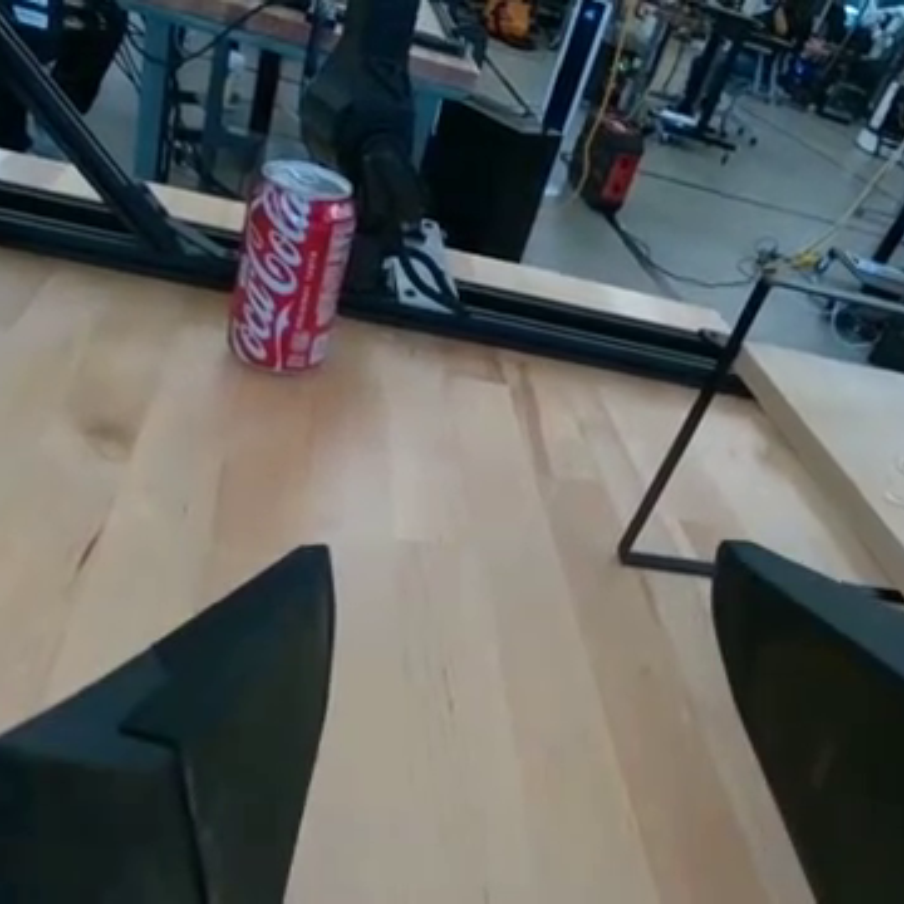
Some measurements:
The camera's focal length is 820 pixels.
In gripper coordinates, the offset from the fingertips to the red can is 94 millimeters left, 22 millimeters up and 407 millimeters forward.
